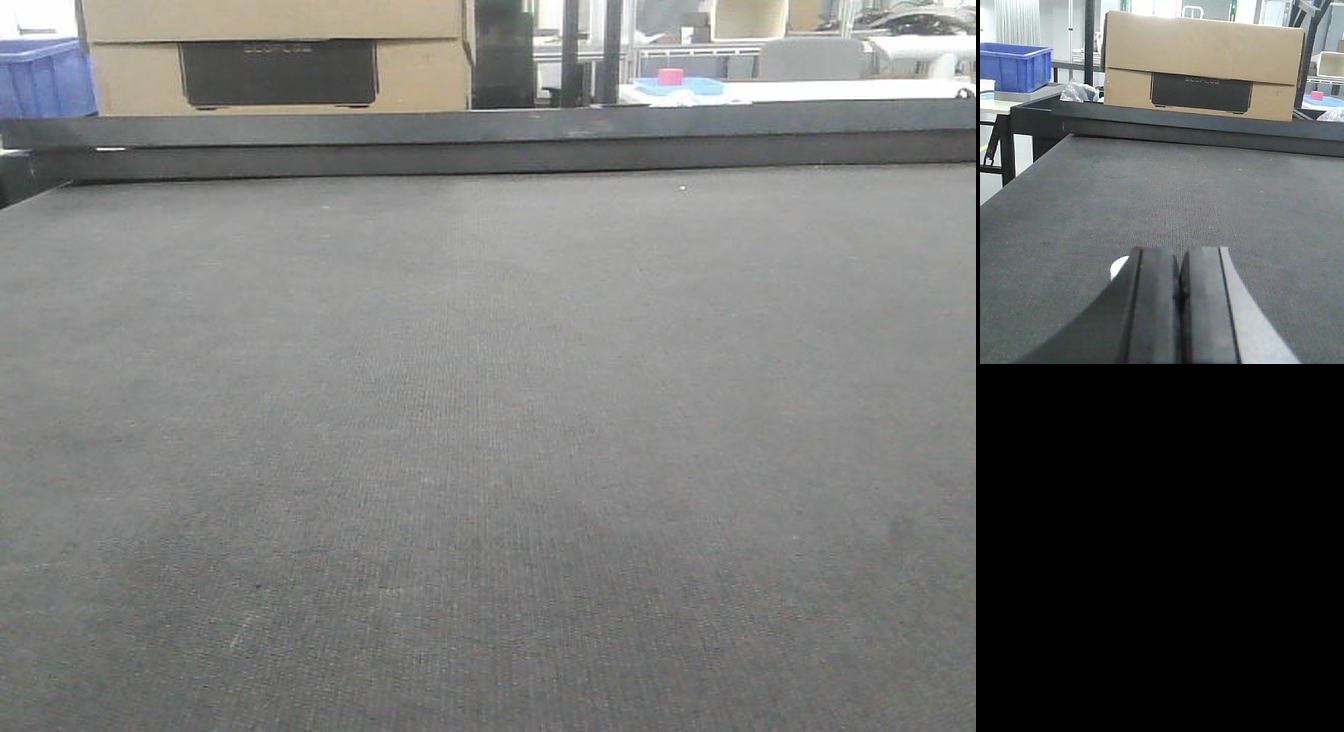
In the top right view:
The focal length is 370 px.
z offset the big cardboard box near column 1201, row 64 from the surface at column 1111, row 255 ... 18 inches
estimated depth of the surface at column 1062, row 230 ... 18 inches
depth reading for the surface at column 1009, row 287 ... 14 inches
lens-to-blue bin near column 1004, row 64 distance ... 57 inches
